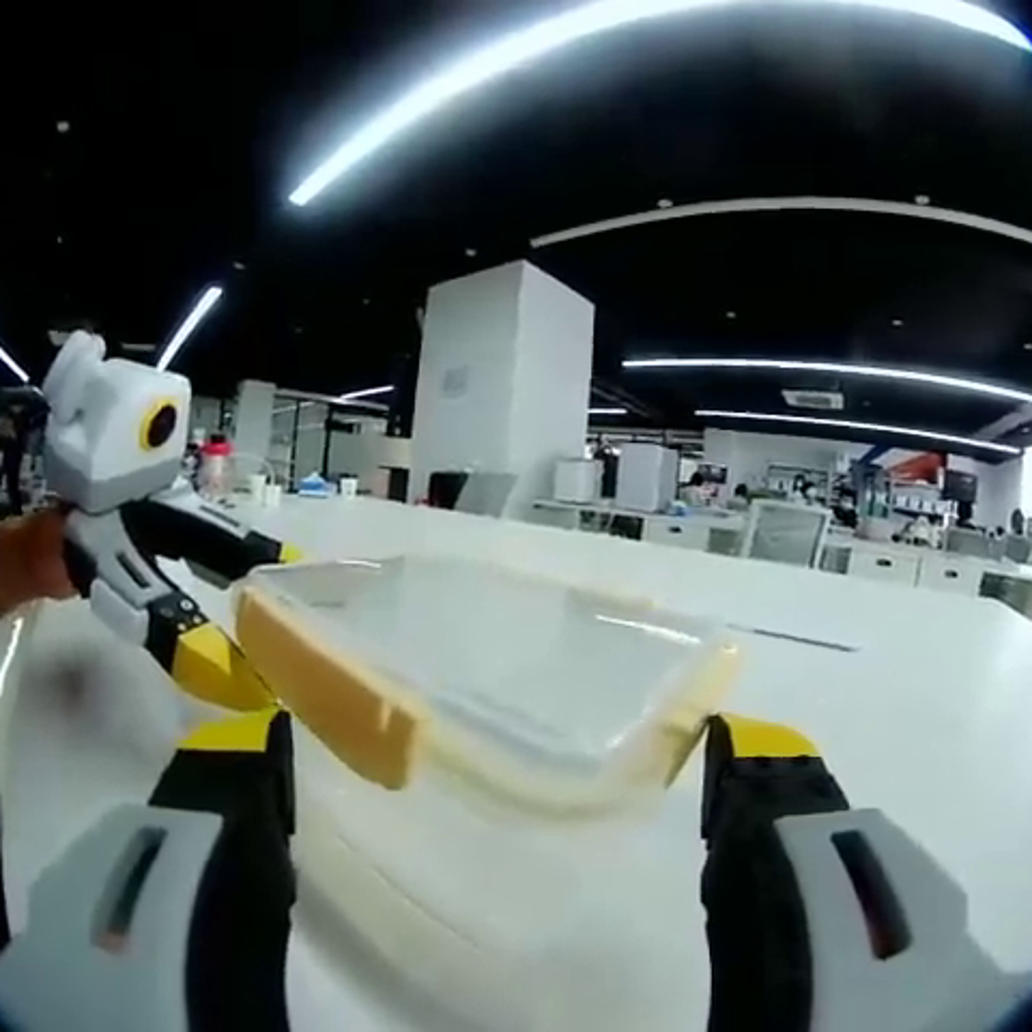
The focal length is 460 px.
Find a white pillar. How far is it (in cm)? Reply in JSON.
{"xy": [502, 398], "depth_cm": 321.9}
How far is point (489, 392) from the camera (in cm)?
329.7
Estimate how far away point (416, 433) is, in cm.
383.1
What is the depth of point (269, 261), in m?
3.211
